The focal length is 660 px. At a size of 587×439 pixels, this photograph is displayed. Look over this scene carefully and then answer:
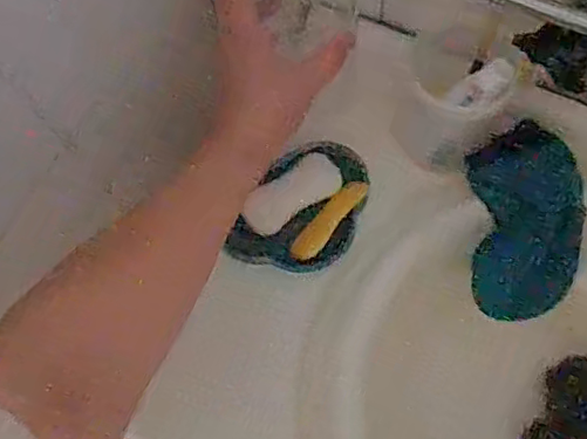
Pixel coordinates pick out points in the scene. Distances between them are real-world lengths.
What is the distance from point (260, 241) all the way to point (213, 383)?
0.383ft

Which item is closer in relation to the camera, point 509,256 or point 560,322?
point 509,256

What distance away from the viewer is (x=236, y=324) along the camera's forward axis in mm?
510

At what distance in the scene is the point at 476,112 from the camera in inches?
20.63

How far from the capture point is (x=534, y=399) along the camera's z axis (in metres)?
0.582

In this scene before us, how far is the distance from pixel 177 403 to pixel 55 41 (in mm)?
278

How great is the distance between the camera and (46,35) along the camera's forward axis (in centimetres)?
48.4

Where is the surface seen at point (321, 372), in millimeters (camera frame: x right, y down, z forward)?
(23, 124, 529)

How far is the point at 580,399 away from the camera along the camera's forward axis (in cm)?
56.5

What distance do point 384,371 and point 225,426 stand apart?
0.143m

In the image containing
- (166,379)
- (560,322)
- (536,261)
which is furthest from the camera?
(560,322)

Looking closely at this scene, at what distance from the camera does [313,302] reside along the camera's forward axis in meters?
0.537

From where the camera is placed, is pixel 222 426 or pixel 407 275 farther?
pixel 407 275

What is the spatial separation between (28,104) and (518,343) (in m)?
0.454

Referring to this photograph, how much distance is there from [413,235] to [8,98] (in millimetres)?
330

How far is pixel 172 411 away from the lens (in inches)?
18.66

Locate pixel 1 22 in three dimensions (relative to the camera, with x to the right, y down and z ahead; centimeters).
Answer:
(-19.7, -13.3, 45.6)

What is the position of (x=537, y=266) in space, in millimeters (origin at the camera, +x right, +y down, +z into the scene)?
(201, 39, 530)

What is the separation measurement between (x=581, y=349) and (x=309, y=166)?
0.973 feet

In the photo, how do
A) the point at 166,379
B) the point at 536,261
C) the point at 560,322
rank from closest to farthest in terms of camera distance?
1. the point at 166,379
2. the point at 536,261
3. the point at 560,322

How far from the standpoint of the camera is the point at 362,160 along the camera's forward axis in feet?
1.779

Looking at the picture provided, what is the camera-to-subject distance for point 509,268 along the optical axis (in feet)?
1.745
